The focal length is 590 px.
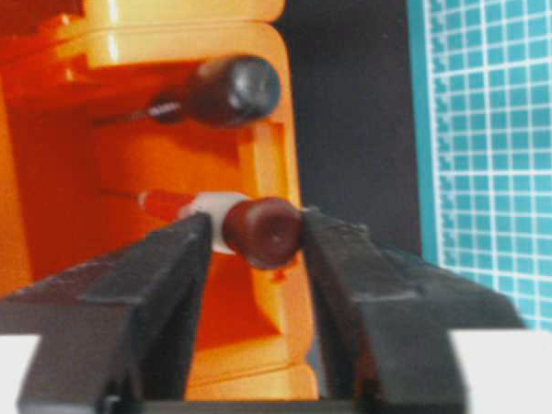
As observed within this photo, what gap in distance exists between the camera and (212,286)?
9.15 inches

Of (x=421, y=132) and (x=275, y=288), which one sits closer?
(x=275, y=288)

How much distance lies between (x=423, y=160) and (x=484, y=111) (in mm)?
42

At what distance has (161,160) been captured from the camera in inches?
10.71

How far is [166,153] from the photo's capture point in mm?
269

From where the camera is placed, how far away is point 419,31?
0.303m

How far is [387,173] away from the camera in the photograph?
0.330 meters

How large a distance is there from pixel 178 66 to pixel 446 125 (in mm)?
171

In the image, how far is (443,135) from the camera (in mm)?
302

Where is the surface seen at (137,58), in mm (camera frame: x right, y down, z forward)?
(-39, -42, 164)

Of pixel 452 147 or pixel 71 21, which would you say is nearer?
pixel 71 21

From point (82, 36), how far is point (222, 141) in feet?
0.270

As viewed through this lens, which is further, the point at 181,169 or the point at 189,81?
the point at 181,169

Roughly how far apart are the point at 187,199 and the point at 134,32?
59 millimetres

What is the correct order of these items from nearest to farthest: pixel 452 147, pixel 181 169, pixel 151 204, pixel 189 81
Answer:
pixel 189 81
pixel 151 204
pixel 181 169
pixel 452 147

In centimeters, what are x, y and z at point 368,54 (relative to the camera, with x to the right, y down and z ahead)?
(5.2, -8.5, 32.7)

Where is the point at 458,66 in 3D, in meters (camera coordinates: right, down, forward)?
(0.091, -0.070, 0.291)

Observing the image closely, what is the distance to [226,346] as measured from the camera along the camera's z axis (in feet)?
0.577

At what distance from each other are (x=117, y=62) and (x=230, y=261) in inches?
4.34

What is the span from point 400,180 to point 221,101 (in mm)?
192

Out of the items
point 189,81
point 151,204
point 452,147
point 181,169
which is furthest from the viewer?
point 452,147

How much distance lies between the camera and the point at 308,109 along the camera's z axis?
364mm

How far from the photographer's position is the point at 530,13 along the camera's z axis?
0.862 ft
